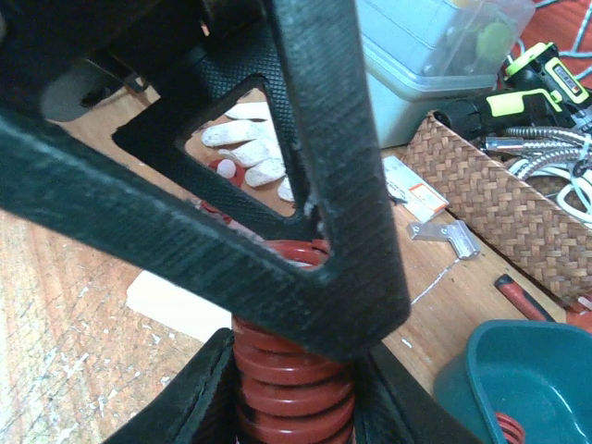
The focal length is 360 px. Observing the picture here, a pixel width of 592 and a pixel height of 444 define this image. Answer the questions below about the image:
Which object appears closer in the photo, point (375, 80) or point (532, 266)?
point (532, 266)

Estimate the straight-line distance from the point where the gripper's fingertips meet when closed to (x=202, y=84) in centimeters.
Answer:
8.4

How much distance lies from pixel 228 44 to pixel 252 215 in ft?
0.18

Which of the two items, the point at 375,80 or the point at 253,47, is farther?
the point at 375,80

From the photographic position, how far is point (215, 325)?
0.825 ft

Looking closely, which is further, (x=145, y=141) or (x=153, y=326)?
(x=153, y=326)

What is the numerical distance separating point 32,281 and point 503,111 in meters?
0.50

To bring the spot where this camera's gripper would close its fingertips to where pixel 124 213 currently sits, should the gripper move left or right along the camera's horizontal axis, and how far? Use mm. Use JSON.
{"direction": "left", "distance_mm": 21}

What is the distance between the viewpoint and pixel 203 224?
46mm

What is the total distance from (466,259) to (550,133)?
17.4 centimetres

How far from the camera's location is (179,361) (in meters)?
0.24

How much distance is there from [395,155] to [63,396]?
0.45 meters

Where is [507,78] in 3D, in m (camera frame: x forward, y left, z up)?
(0.482, -0.291, 0.193)

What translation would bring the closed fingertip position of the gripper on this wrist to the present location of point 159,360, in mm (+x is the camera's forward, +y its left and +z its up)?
(140, 89, -59)

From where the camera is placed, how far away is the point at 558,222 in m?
0.37

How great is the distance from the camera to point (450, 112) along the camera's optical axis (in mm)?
426

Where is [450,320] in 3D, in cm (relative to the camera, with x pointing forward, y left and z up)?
(34.0, -15.0, -9.5)

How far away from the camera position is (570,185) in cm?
42.2

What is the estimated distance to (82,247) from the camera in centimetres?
27.2

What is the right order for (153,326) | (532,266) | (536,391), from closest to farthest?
(153,326) < (536,391) < (532,266)

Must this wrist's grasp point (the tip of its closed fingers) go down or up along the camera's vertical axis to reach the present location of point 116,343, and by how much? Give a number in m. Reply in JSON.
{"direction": "down", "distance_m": 0.048}

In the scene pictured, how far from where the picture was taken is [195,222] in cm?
4.6

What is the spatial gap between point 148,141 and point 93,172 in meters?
0.08

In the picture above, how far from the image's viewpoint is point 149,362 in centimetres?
23.3

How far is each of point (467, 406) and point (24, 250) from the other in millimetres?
323

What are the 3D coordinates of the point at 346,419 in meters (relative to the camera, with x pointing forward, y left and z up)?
(0.077, -0.012, -0.043)

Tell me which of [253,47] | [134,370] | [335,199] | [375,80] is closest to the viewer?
[335,199]
